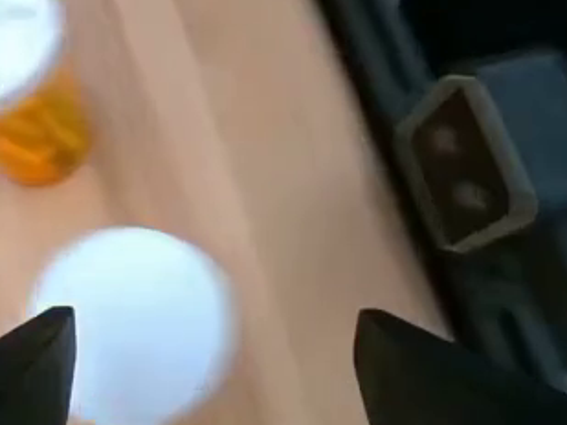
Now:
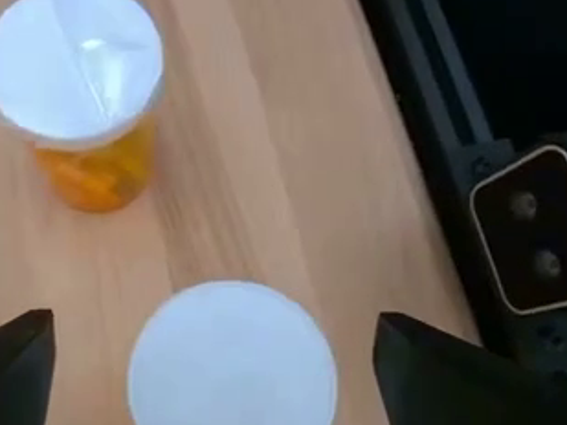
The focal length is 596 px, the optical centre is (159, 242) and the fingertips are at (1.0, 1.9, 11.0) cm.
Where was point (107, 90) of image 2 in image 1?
[3, 57]
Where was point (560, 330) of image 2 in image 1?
[505, 272]
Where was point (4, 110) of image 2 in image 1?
out of view
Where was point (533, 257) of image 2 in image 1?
[454, 190]
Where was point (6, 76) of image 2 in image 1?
out of view
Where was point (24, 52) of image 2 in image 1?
out of view
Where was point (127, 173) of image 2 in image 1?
[64, 144]
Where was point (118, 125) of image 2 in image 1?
[16, 87]
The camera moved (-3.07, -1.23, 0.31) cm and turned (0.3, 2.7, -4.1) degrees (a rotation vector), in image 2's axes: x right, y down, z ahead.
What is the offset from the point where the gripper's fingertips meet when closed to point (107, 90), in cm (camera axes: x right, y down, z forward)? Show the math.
Match in image 1: (3, 57)
Lens distortion: small
With the camera's turn undone = (3, 57) rotated by (-0.3, -2.7, 4.1) degrees = (-13, 46)
Disparity in x = -13 - 107 = -120 px
Pixels from centre = -13 - 159 = -172 px
Depth = (focal length * move right - pixels from centre * move ahead) / disparity = (596 * (-3.07) - (-172) * 0.31) / (-120) = (-1829.72 - (-53.32)) / (-120) = -1776.4 / (-120) = 14.8 cm
Right of the camera = (x - centre x) * depth / focal length = (107 - 159) * 14.8 / 596 = -1.3 cm
Down from the camera = (y - centre y) * depth / focal length = (90 - 242) * 14.8 / 596 = -3.8 cm
From the fingertips = (right, down, depth) - fingertips = (-1.3, -3.8, 14.8) - (1.0, 1.9, 11.0) = (-2.3, -5.7, 3.8) cm
Is that point where the fingertips would close? no
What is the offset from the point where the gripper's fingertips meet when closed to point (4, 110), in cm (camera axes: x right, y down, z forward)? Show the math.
Match in image 1: out of view, so can't triangulate
Estimated depth: about 14.9 cm
Right of the camera = (x - centre x) * depth / focal length = (4 - 159) * 14.9 / 596 = -3.9 cm
Down from the camera = (y - centre y) * depth / focal length = (110 - 242) * 14.9 / 596 = -3.3 cm
From the fingertips = (right, down, depth) - fingertips = (-3.9, -3.3, 14.9) - (1.0, 1.9, 11.0) = (-4.9, -5.2, 3.9) cm
Is that point where the fingertips would close? no
